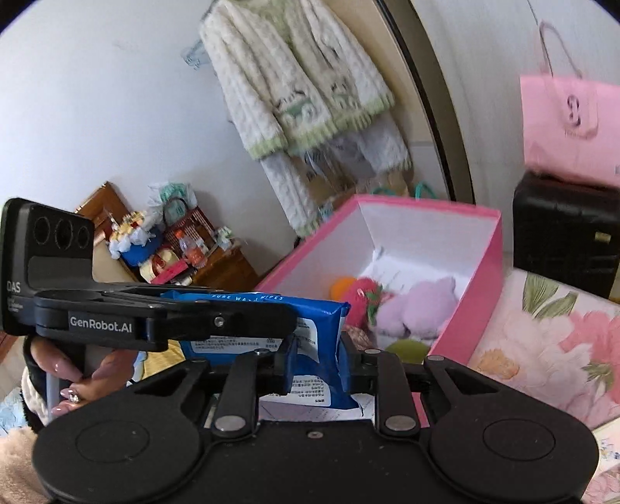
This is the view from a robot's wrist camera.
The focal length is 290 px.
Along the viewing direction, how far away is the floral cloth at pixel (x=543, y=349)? The floral cloth at pixel (x=543, y=349) sits about 219mm away.
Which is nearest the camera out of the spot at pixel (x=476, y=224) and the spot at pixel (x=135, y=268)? The spot at pixel (x=476, y=224), it seems.
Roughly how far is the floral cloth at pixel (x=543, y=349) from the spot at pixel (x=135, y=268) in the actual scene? Around 1382mm, point to point.
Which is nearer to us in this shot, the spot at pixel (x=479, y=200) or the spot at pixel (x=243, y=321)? The closer one is the spot at pixel (x=243, y=321).
